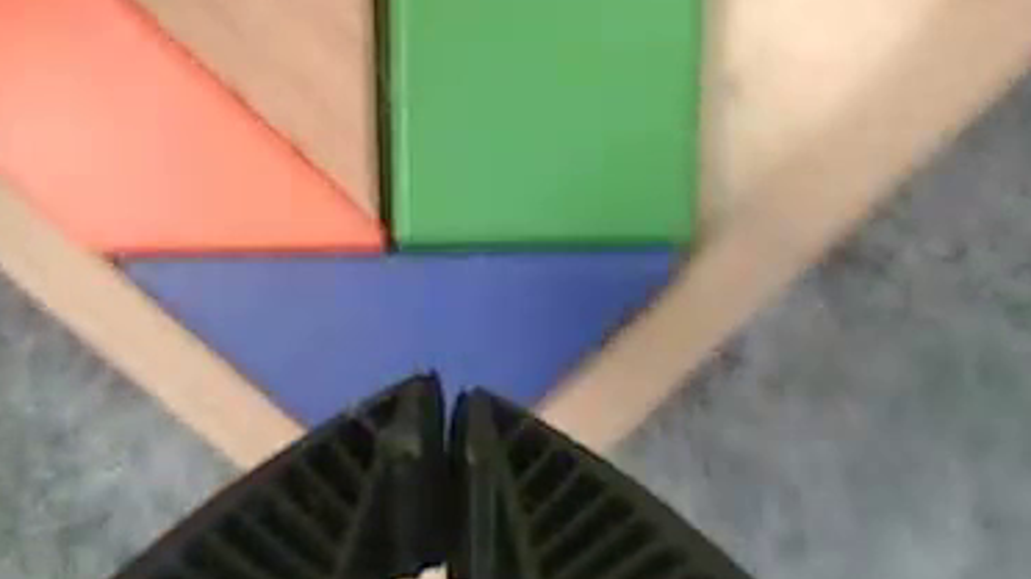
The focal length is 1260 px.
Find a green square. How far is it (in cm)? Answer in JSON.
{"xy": [541, 59], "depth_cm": 14.7}
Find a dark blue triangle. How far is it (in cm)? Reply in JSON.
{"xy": [325, 331], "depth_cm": 15.4}
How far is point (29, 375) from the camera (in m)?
0.16
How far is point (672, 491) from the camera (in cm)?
16.8
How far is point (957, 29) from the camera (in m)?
0.15
